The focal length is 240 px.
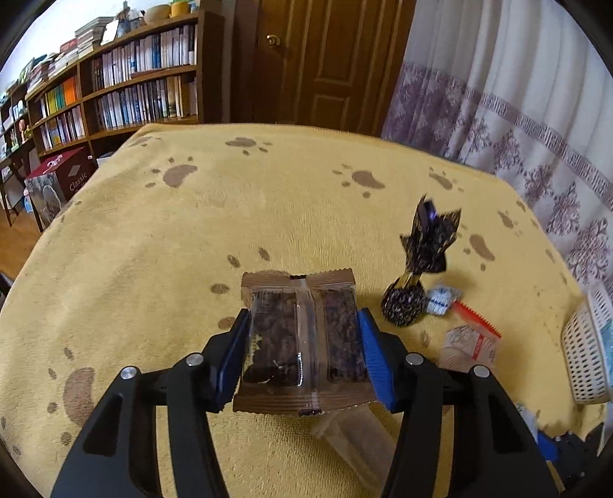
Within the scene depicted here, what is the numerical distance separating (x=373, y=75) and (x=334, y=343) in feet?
4.107

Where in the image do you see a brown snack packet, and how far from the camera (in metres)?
(299,344), 0.095 metres

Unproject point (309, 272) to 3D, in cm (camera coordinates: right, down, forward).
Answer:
(0.2, 1.8, 18.0)

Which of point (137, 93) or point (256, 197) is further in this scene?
point (137, 93)

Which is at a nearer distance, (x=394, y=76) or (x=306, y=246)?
(x=306, y=246)

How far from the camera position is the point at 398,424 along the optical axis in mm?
110

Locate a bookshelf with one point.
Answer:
(114, 87)

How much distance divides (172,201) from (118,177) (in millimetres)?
105

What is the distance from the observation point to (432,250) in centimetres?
12.2

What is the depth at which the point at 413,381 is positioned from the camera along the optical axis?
62 mm

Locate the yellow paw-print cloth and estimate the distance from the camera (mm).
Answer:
(152,249), 164 mm

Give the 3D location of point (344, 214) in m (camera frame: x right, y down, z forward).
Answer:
(0.038, -0.034, 0.230)

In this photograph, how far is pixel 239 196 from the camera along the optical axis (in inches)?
8.76

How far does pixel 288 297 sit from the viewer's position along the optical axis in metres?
0.115

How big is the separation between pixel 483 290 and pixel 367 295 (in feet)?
0.437

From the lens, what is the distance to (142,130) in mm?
301

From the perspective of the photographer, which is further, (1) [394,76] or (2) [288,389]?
(1) [394,76]

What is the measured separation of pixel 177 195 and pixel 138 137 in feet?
0.702

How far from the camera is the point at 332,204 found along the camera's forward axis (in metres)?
0.238

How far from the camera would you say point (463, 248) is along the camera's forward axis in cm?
22.4
